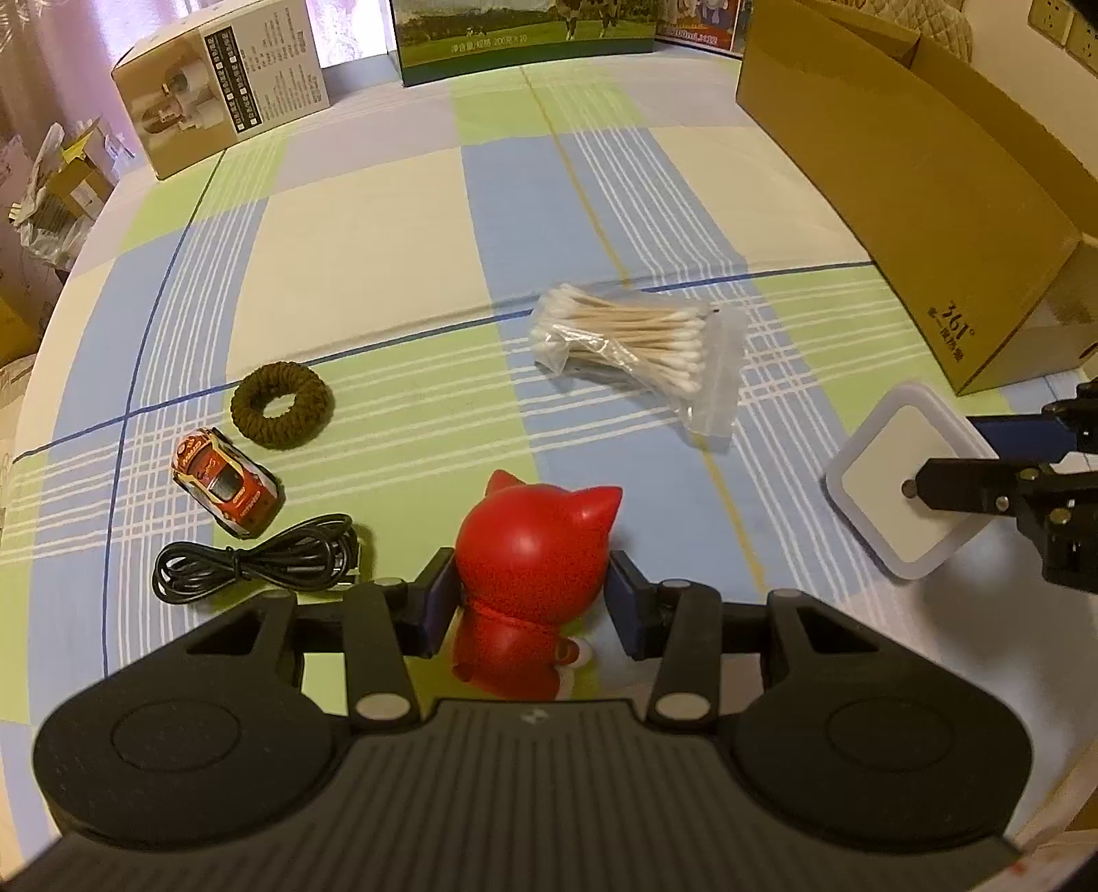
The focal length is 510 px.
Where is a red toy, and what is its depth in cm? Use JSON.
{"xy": [532, 552], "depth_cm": 12.7}
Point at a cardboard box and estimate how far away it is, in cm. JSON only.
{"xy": [821, 81], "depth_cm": 25.0}
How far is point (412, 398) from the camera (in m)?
0.224
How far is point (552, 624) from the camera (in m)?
0.133
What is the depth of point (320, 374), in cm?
23.2
